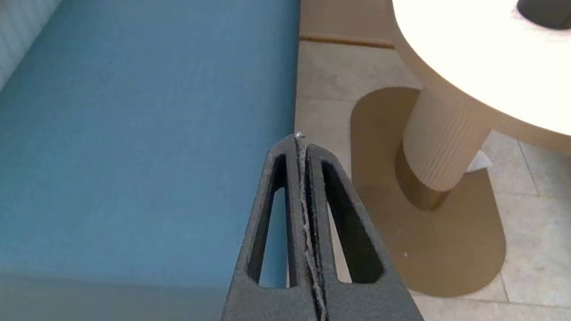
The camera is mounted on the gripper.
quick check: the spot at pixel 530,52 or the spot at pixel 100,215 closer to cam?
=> The spot at pixel 530,52, it seems.
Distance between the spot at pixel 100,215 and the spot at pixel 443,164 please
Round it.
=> They're about 0.80 m apart.
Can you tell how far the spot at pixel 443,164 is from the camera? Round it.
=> Estimated at 1.08 m.
